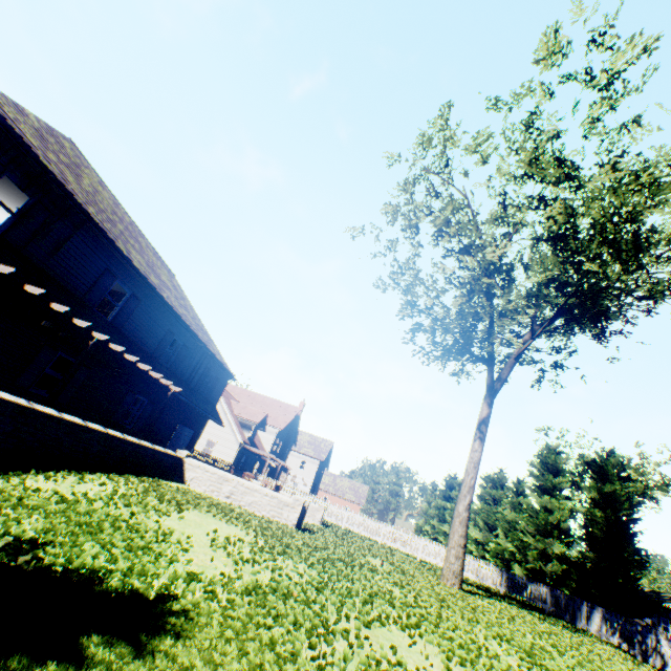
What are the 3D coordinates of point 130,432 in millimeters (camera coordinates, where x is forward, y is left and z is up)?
(17172, 10491, -4964)

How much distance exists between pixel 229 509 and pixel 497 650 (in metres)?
7.42

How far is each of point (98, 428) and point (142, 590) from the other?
19.8 ft

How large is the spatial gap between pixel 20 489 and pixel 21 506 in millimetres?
831

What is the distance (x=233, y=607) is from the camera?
14.5 ft

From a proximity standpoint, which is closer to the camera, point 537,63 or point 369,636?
point 369,636

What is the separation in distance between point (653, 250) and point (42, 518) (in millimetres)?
17358

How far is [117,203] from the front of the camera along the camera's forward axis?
18.1 meters

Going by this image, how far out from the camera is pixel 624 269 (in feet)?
45.8

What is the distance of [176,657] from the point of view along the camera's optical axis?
128 inches

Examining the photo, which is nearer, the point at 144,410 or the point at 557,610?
the point at 144,410

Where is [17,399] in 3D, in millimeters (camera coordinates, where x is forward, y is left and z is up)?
(6746, 6398, -1297)

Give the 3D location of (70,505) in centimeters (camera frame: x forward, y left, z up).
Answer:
(578, 456, -294)

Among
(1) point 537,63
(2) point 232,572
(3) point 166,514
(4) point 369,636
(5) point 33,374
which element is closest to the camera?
(4) point 369,636

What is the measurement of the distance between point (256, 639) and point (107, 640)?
1597 mm

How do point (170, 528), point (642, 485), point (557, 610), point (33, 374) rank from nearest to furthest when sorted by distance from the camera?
point (170, 528), point (33, 374), point (557, 610), point (642, 485)

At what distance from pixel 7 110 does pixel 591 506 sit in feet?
126

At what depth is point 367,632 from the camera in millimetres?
5199

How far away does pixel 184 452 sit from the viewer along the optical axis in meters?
13.2

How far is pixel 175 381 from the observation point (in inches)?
732

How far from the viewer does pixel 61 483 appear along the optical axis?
6.79 meters

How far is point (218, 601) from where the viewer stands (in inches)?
177

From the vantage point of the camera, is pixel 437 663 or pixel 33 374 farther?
pixel 33 374
